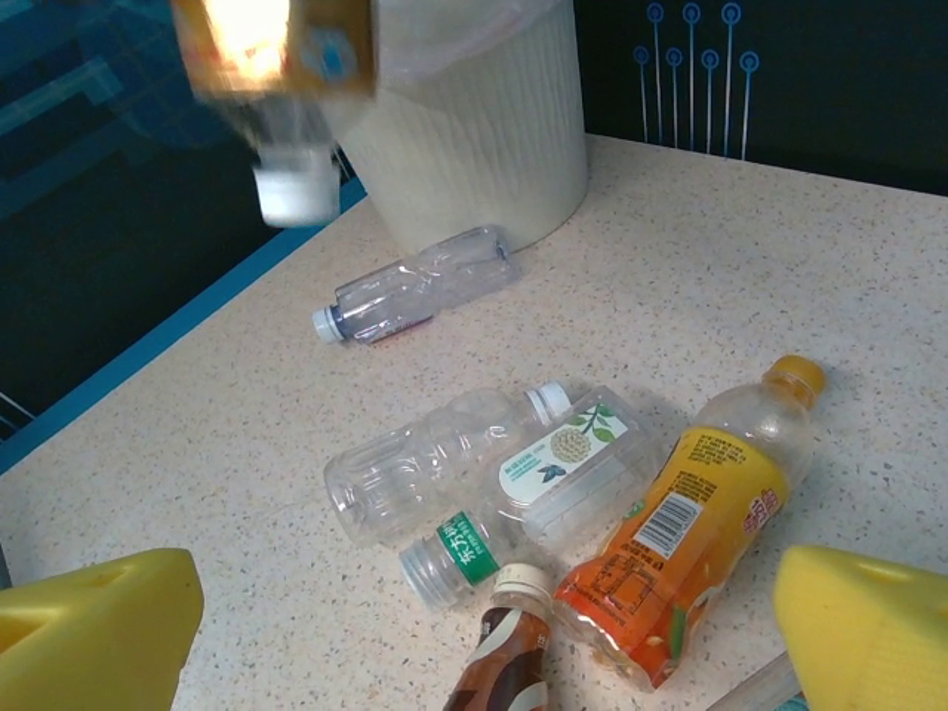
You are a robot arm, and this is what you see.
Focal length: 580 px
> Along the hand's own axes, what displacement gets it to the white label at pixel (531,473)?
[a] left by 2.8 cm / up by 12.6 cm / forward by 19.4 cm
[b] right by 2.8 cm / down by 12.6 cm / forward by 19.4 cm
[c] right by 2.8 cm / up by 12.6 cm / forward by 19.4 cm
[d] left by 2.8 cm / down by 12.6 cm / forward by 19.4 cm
[b]
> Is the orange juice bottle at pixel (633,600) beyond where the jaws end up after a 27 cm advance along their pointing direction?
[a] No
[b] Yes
[a]
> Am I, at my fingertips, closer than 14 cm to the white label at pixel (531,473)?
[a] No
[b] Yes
[a]
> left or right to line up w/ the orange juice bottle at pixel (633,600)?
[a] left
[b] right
[b]
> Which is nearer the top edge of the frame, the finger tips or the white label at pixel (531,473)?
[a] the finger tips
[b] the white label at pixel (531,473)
[b]
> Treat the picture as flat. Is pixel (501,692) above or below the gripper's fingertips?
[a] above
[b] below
[b]
